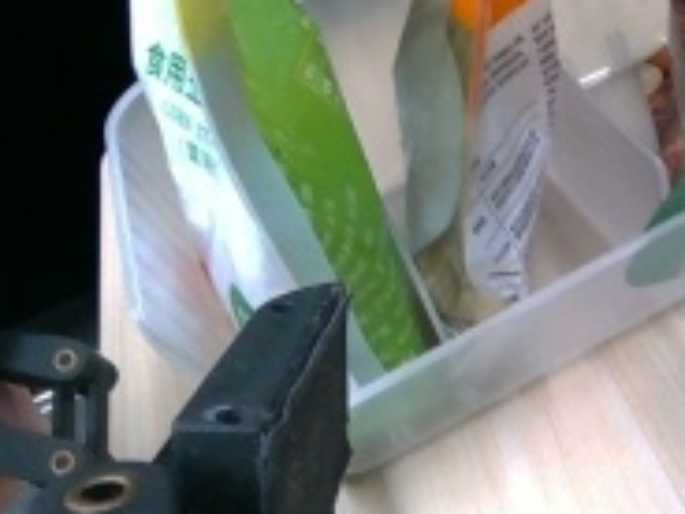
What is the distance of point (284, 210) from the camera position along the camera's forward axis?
0.194m

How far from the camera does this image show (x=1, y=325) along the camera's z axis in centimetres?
121.3

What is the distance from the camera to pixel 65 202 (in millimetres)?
1109

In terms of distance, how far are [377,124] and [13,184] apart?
0.853 m

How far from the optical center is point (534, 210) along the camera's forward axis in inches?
10.00

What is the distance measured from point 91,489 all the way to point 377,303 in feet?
0.531

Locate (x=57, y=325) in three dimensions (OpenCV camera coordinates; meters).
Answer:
(-0.403, 0.101, 1.234)

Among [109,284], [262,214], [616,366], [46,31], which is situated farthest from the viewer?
[46,31]

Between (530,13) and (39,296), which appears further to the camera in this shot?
(39,296)

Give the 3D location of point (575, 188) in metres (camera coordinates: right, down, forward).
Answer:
(0.093, -0.028, 0.317)

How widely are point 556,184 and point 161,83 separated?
0.155 metres

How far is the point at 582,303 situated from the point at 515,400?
0.161 feet

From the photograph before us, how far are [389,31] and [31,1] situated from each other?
74.7 cm

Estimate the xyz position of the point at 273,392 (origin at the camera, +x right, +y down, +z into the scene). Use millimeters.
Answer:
(-6, 13, 79)

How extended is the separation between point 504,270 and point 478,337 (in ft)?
0.075

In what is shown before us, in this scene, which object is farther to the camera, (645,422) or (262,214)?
(645,422)

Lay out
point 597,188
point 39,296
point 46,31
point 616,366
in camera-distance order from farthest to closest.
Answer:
point 39,296 → point 46,31 → point 597,188 → point 616,366

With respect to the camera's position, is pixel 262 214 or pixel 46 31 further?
pixel 46 31

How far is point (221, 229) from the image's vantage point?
24.2 cm

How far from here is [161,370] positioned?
345 millimetres

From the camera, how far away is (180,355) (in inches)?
9.24

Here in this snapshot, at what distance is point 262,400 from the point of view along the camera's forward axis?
0.254 ft

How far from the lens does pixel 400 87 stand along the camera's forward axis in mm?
298
